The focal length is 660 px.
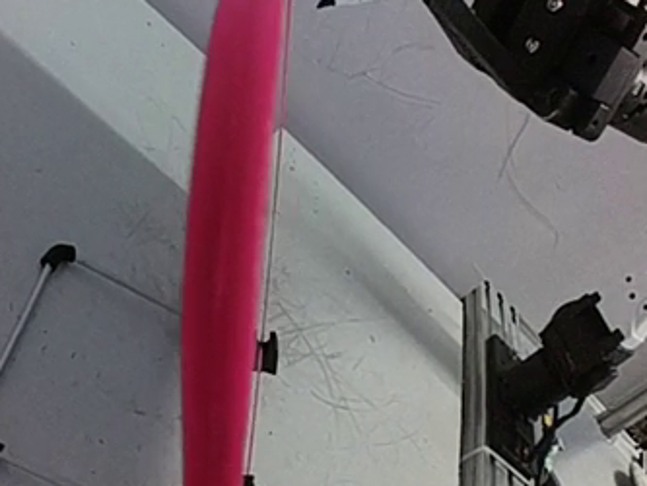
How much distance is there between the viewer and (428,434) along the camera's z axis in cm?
57.8

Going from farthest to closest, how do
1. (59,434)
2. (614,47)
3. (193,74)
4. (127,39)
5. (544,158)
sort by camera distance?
(544,158)
(193,74)
(127,39)
(59,434)
(614,47)

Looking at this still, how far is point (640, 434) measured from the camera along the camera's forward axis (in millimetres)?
1047

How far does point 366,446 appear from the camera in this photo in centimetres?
50.3

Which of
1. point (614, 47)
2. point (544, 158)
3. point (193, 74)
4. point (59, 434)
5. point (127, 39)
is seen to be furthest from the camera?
point (544, 158)

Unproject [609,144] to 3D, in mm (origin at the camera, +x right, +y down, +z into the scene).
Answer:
(353, -112, 757)

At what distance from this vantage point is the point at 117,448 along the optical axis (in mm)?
337

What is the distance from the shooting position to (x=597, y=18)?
0.909ft

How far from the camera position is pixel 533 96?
0.957 ft

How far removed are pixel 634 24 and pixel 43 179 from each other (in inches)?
14.67

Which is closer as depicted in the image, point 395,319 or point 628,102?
point 628,102

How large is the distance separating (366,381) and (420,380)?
0.096 m

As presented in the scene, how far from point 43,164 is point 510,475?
511mm

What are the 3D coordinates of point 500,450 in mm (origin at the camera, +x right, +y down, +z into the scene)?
(179, 205, 625)

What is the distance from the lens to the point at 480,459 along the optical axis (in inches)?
23.49

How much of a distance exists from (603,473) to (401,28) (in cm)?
64.6

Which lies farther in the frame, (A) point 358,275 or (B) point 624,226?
(B) point 624,226

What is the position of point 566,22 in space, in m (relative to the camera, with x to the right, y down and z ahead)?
(0.113, -0.096, 0.277)

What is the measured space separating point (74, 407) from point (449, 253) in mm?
602

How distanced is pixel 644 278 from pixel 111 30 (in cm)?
60.5

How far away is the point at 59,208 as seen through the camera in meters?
0.417

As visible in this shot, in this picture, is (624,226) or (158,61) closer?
(158,61)

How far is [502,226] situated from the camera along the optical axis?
0.826 meters
